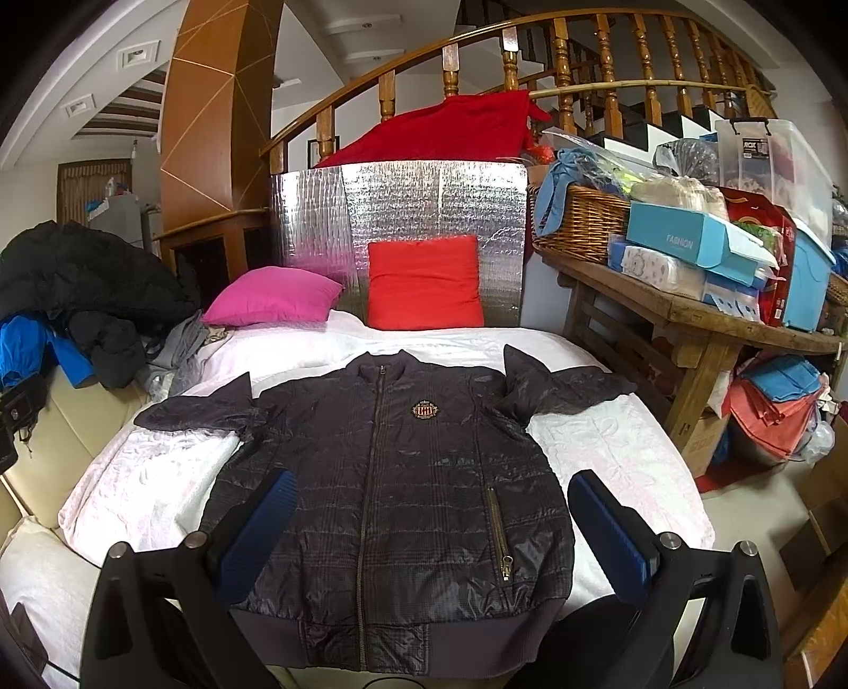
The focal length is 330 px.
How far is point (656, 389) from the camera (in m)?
0.756
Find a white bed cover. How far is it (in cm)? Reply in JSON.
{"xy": [609, 444], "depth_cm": 50.8}
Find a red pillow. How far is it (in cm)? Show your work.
Location: (424, 284)
Opposite edges: (368, 286), (479, 281)
Size in pixels = √((479 - 368)² + (286 - 281)²) = 111 px
True size ≈ 40.3 cm
Distance from the camera = focal length · true size / size in pixels = 330 · 40.3 / 111 = 119.8 cm
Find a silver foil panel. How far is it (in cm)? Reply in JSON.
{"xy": [397, 212], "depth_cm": 114.9}
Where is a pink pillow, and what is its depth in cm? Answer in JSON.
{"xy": [271, 294], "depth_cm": 84.3}
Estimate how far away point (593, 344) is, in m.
1.115
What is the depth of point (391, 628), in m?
0.264
